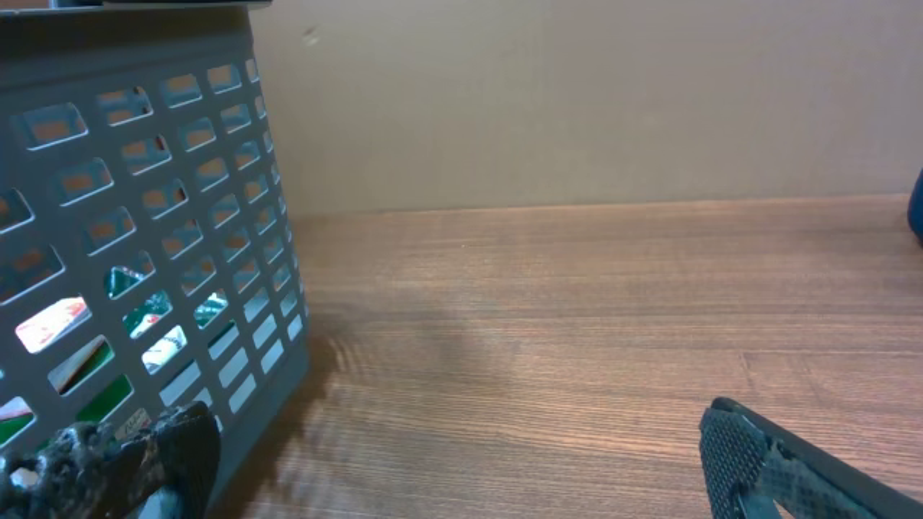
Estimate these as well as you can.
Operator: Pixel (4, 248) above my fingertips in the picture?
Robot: yes
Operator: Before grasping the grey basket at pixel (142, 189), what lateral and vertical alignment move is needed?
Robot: left 14.7 centimeters / up 0.7 centimeters
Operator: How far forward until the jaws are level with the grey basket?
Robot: 13.5 centimeters
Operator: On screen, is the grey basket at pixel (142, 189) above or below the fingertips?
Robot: above
